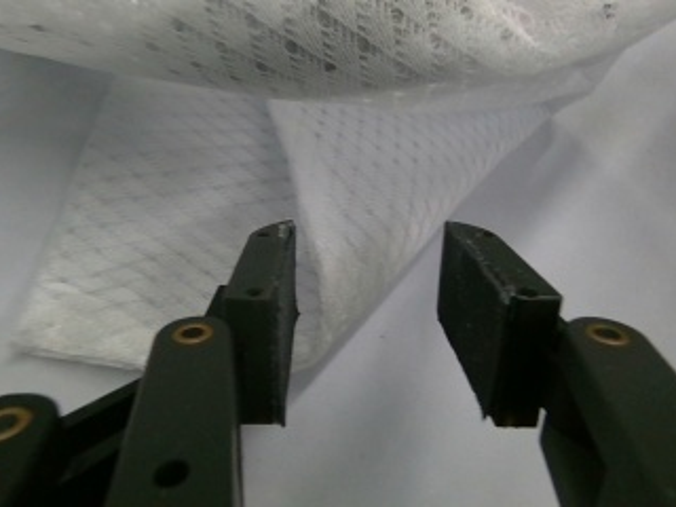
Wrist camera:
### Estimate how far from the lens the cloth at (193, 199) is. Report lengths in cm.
Its depth is about 12.2 cm.

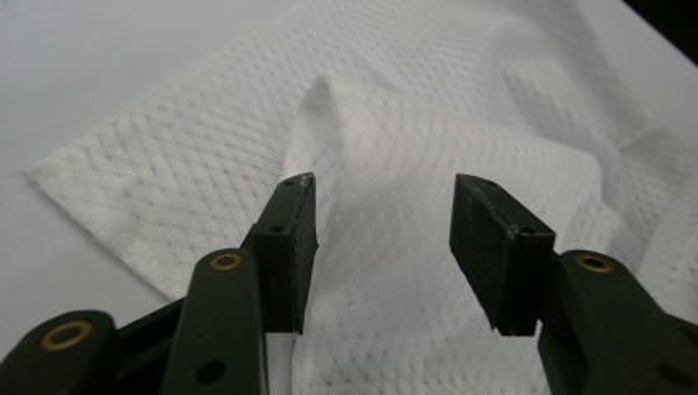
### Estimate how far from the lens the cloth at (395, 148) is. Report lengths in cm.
Its depth is about 17.0 cm.

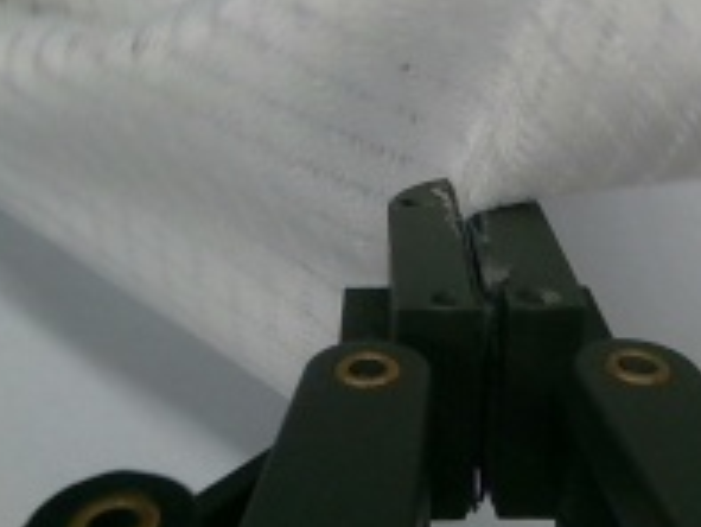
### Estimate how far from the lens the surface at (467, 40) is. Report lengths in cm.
Its depth is about 13.5 cm.

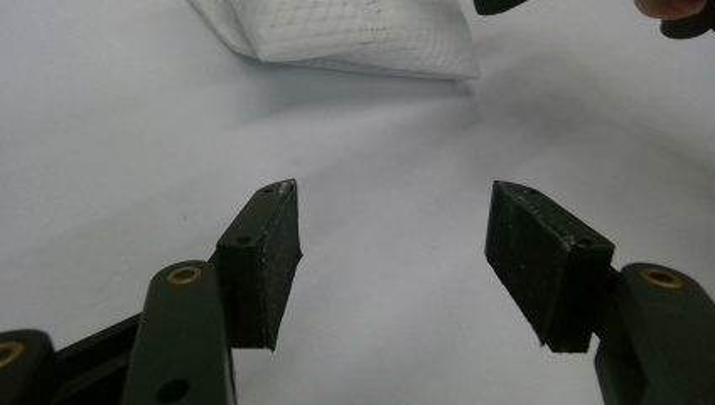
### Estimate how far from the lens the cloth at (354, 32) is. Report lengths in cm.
Its depth is about 17.5 cm.

